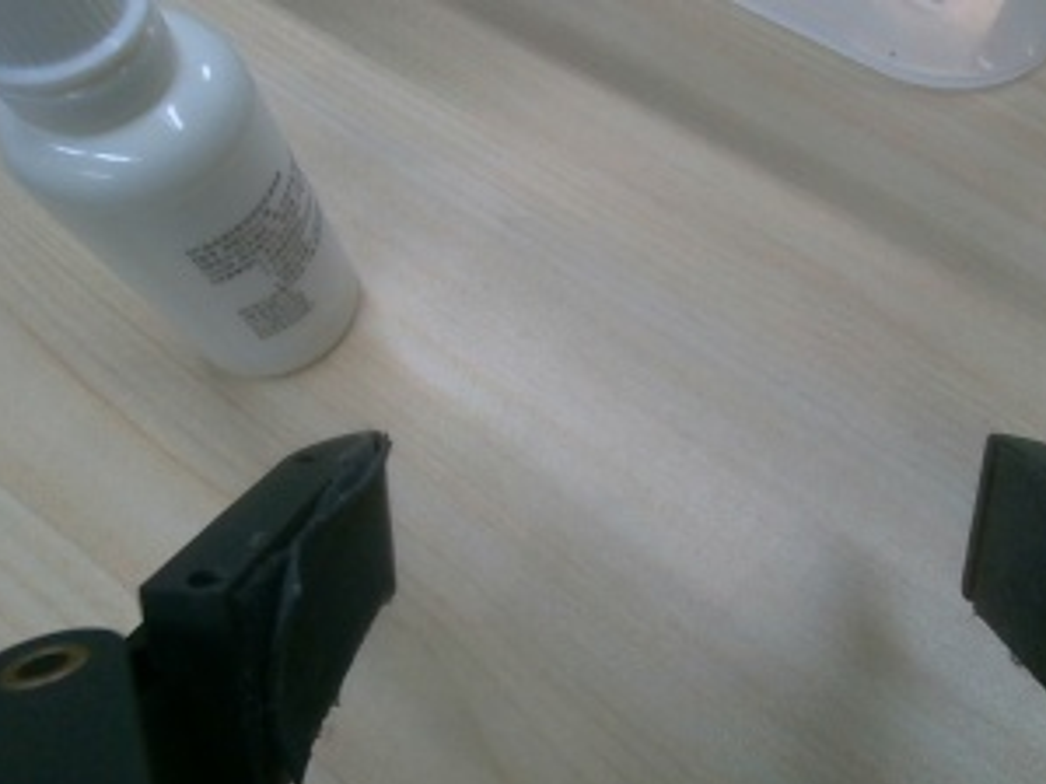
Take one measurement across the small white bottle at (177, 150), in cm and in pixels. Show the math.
Actual size ≈ 2.8 cm
Endpoints: (58, 215), (262, 106)
Size in the image = sqrt((262 - 58)^2 + (215 - 106)^2) = 231 px
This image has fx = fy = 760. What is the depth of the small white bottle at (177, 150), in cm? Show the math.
Distance = focal length * actual size / size in the image = 760 * 2.8 / 231 = 9.2 cm
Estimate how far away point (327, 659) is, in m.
0.076
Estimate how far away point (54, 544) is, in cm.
12.4
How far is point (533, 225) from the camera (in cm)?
14.5
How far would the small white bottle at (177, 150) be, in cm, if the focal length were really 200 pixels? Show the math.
Distance = focal length * actual size / size in the image = 200 * 2.8 / 231 = 2.4 cm
